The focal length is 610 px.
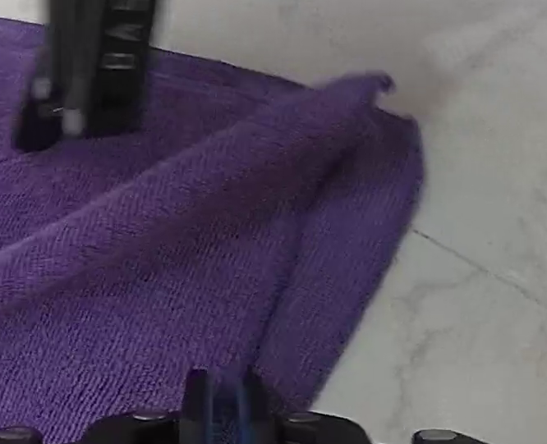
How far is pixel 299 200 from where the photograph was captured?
19.8 centimetres

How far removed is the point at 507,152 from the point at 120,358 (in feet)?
0.469

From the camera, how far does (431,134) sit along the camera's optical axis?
207mm

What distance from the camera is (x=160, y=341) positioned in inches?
6.74

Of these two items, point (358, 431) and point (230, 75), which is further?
point (230, 75)

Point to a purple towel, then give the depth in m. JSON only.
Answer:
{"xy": [43, 272], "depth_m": 0.182}

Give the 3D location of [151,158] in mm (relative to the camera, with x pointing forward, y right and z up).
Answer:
(205, -41, 22)

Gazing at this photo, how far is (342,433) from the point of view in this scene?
9.8 cm

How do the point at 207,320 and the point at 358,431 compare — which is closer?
the point at 358,431

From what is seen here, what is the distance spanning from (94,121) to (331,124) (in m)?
0.075

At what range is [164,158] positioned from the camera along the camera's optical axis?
20.4 cm

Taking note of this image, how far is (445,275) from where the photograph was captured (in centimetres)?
18.6

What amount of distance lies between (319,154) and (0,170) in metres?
0.115

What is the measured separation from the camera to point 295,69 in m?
0.225

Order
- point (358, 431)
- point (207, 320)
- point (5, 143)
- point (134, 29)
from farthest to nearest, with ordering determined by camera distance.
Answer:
point (5, 143) > point (207, 320) > point (134, 29) > point (358, 431)

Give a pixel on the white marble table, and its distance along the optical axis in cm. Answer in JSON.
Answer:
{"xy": [535, 92], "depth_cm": 20.8}

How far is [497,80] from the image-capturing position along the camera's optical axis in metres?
0.212

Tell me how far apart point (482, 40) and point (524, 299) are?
0.336 feet

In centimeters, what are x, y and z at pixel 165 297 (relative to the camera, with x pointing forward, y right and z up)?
(17.9, -3.2, -2.2)
